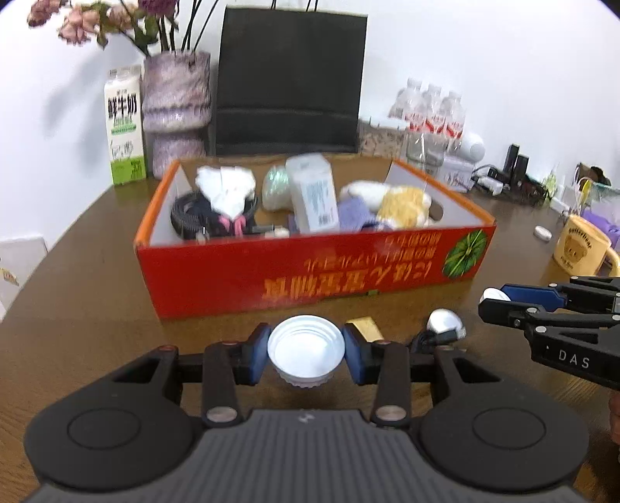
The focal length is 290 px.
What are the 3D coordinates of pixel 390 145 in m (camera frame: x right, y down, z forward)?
(0.165, -0.226, 0.529)

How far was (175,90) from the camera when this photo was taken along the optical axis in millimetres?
387

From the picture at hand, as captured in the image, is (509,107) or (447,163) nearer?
(447,163)

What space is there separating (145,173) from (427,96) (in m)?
0.64

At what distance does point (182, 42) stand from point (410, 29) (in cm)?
48.9

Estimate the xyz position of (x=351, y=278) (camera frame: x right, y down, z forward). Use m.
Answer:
(0.035, 0.015, 0.232)

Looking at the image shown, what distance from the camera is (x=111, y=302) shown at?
0.712 feet

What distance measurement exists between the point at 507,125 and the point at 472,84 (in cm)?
18.7

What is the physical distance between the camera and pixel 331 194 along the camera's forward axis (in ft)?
0.93

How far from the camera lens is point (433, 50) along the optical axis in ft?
1.66

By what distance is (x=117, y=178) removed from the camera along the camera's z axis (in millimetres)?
464

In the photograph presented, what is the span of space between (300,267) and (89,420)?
17.4 cm

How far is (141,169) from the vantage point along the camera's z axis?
0.48m

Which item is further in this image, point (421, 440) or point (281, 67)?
point (281, 67)

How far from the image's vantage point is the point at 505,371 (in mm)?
184

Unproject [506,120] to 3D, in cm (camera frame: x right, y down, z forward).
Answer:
(58.3, -40.7, 62.8)

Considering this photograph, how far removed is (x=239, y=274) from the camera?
0.652ft

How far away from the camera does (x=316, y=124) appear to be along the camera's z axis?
480 mm

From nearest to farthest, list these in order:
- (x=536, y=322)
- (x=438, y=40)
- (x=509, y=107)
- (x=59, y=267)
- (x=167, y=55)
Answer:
(x=536, y=322) < (x=59, y=267) < (x=167, y=55) < (x=438, y=40) < (x=509, y=107)

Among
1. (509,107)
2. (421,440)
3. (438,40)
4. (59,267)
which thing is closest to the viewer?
(421,440)

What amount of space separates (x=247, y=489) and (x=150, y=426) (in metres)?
0.03

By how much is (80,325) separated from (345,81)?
20.37 inches

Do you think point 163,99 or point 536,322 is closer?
point 536,322
